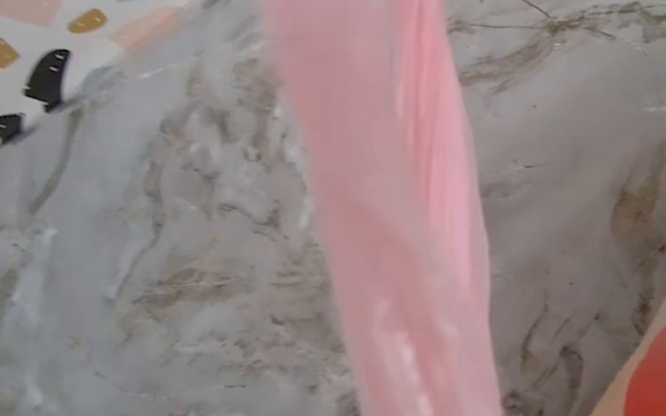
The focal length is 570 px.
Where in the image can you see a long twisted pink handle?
[373, 125]

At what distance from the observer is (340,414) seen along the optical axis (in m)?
0.30

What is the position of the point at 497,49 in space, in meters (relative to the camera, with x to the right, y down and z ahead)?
(0.105, -0.093, 0.349)

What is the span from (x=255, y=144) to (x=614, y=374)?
0.26m

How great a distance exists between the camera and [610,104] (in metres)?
0.30

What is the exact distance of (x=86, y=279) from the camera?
1.366 ft

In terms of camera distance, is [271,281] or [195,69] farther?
[195,69]

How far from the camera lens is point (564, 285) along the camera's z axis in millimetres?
275

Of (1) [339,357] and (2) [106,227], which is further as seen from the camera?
(2) [106,227]

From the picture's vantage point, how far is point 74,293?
0.42 metres

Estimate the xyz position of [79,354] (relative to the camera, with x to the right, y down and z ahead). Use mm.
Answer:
(-146, 84, 395)

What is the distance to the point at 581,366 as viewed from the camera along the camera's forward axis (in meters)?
0.26

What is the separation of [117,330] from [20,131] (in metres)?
0.22

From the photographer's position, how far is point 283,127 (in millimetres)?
397

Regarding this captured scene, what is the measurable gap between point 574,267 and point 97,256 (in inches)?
12.04

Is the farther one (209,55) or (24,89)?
(24,89)

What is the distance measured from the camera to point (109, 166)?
45.1 centimetres

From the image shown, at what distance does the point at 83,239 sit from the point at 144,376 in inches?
4.36
